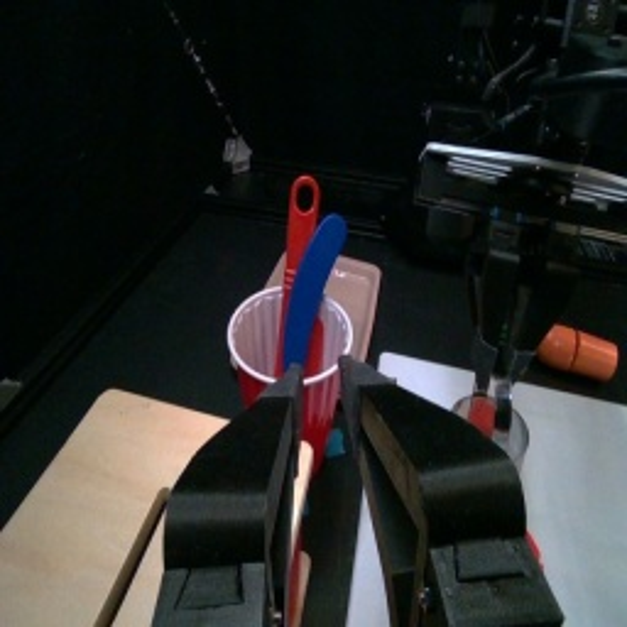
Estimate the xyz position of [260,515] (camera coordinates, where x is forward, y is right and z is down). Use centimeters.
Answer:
(7.0, -1.0, 2.8)

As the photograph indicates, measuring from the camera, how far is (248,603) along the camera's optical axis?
66mm

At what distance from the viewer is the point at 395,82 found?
2.306ft

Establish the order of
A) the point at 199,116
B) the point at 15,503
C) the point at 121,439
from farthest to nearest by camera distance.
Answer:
the point at 199,116, the point at 15,503, the point at 121,439

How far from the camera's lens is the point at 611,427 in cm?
36.6

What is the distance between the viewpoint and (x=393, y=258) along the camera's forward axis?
0.58 metres

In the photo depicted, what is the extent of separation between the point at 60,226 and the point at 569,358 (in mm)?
568

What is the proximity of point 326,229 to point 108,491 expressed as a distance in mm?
201

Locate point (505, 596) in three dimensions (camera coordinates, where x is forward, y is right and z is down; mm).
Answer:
(65, 33, 36)

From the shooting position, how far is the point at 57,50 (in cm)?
40.0

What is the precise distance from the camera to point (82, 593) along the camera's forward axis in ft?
0.57

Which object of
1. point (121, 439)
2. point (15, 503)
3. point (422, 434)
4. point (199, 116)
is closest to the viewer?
point (422, 434)

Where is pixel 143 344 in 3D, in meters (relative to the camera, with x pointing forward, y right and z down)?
(0.446, -0.200, 0.026)

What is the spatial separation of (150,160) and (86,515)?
0.46m

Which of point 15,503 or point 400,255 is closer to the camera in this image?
point 15,503

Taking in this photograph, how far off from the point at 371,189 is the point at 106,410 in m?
0.60

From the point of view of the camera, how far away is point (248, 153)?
2.644ft

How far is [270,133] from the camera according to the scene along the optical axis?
78.7cm

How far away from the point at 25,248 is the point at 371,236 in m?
0.45

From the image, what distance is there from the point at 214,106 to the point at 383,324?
46.7cm

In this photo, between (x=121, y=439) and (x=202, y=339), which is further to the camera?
(x=202, y=339)

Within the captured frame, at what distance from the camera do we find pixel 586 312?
19.46 inches

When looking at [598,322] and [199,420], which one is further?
[598,322]
